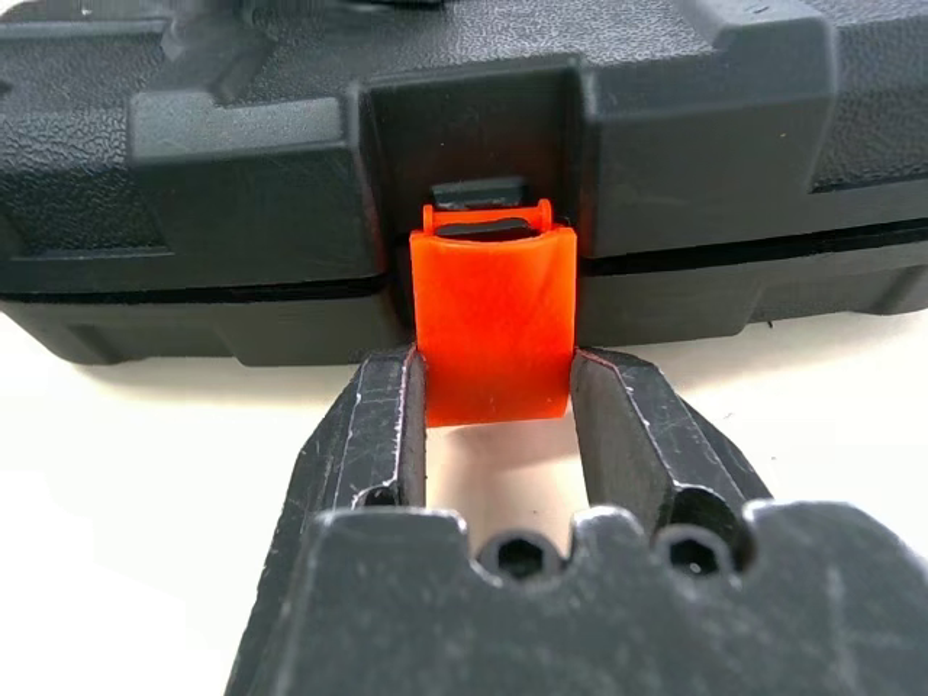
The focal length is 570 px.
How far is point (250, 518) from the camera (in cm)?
11.3
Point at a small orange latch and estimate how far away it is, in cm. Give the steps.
Position in the image: (493, 326)
Edges: (490, 209), (504, 422)
Size in the image = sqrt((504 - 490)**2 + (422 - 209)**2) = 213 px
Physical size ~ 3.9 cm
Depth = focal length * physical size / size in the image = 570 * 3.9 / 213 = 10.4 cm
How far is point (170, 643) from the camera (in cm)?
9.8
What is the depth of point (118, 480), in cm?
12.1
